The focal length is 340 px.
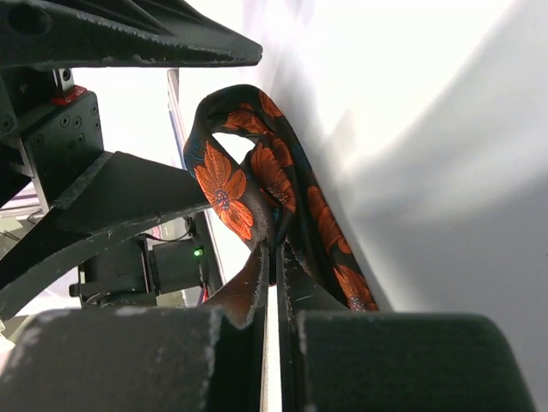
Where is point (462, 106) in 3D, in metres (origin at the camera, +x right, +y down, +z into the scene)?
(0.050, -0.026, 0.087)

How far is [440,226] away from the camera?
10.0cm

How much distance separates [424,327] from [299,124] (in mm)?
147

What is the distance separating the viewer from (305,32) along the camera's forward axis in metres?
0.151

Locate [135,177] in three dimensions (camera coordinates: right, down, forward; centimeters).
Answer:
(-7.9, -1.6, 19.1)

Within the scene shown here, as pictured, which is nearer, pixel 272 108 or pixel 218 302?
pixel 218 302

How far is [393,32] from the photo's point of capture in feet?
0.343

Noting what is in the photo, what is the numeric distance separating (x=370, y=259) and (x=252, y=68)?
0.483 ft

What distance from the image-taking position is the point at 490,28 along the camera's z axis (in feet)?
0.254

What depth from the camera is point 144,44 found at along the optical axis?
11.7 centimetres

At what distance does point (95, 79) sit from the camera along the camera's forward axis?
0.501m

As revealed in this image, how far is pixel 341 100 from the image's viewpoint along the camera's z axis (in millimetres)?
135

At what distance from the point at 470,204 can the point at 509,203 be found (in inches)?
0.41

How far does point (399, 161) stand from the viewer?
0.111 m

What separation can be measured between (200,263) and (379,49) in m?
0.360

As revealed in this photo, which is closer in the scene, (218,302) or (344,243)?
(218,302)
